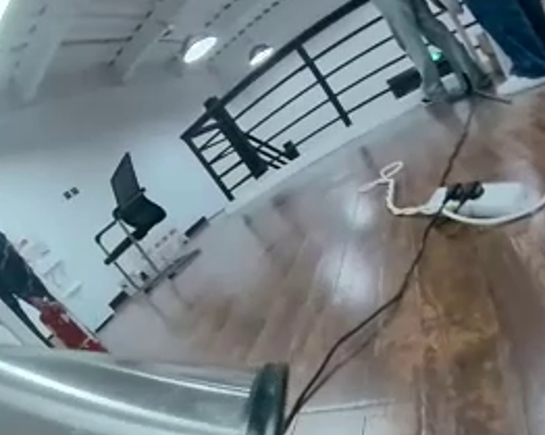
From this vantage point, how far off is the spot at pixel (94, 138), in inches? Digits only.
161.5
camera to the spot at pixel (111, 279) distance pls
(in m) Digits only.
3.305
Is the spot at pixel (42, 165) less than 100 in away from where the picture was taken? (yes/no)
No.
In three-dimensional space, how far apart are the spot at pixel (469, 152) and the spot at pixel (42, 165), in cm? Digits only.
400.3
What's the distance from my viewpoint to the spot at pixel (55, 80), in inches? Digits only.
155.2
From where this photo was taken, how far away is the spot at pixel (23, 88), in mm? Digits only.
3263
